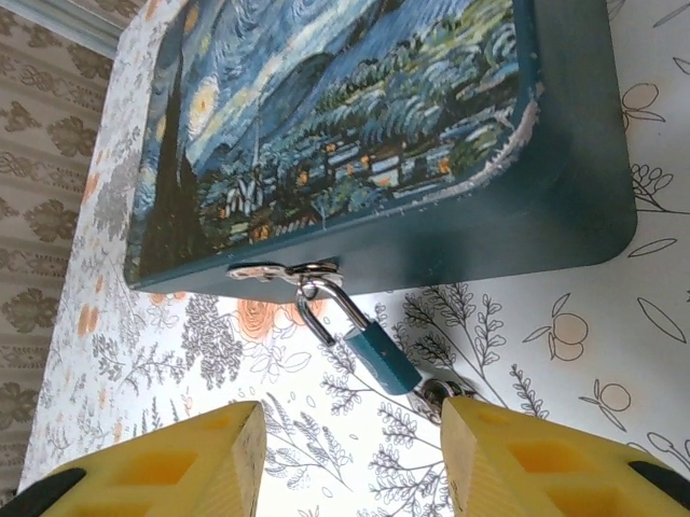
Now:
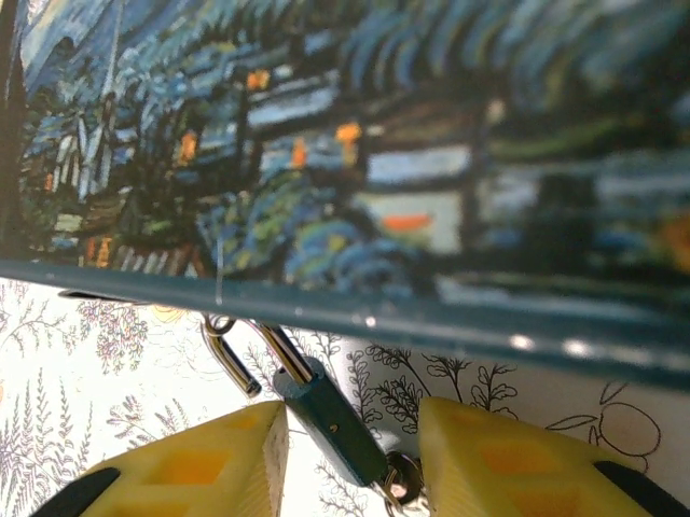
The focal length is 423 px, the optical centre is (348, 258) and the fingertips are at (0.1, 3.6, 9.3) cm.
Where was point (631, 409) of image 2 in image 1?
[570, 316]
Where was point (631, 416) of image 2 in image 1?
[570, 320]
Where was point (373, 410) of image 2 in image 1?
[413, 360]
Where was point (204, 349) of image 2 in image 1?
[289, 348]
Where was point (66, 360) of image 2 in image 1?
[176, 387]
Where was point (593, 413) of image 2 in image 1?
[549, 324]
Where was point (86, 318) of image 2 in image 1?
[190, 350]
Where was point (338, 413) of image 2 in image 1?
[386, 344]
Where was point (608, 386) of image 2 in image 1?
[555, 304]
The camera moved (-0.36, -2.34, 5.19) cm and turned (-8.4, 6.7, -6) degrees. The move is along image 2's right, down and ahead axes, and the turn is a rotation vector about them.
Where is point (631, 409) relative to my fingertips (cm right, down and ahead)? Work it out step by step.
Match in image 1: (570, 316)
Lens distortion: small
Without the rotation = (570, 316) rotated by (8.4, -6.7, 6) degrees = (504, 271)
Parallax in y = 271 - 409 = -138 px
Pixels from centre = 271 - 258 = 13 px
Depth = (focal length * move down - pixels from centre * move ahead) / parallax = (423 * (-2.34) - 13 * 5.19) / (-138) = (-989.82 - 67.47) / (-138) = -1057.29 / (-138) = 7.7 cm
Right of the camera = (x - centre x) * depth / focal length = (631 - 348) * 7.7 / 423 = 5.2 cm
Down from the camera = (y - centre y) * depth / focal length = (409 - 258) * 7.7 / 423 = 2.7 cm
From the fingertips = (right, down, depth) - fingertips = (5.2, 2.7, 7.7) - (0.1, 3.6, 9.3) = (5.1, -0.9, -1.6) cm
If I closed now, would that point be between the fingertips? no
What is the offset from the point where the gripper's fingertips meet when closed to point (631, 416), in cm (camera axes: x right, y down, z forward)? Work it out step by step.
Match in image 1: (570, 320)
Lens distortion: small
Without the rotation = (570, 320) rotated by (8.4, -6.7, 6) degrees = (504, 275)
Parallax in y = 275 - 416 = -141 px
Pixels from centre = 275 - 258 = 17 px
Depth = (focal length * move down - pixels from centre * move ahead) / parallax = (423 * (-2.34) - 17 * 5.19) / (-141) = (-989.82 - 88.23) / (-141) = -1078.05 / (-141) = 7.6 cm
Right of the camera = (x - centre x) * depth / focal length = (631 - 348) * 7.6 / 423 = 5.1 cm
Down from the camera = (y - centre y) * depth / focal length = (416 - 258) * 7.6 / 423 = 2.8 cm
From the fingertips = (right, down, depth) - fingertips = (5.1, 2.8, 7.6) - (0.1, 3.6, 9.3) = (5.0, -0.8, -1.7) cm
If I closed now, would that point be between the fingertips? no
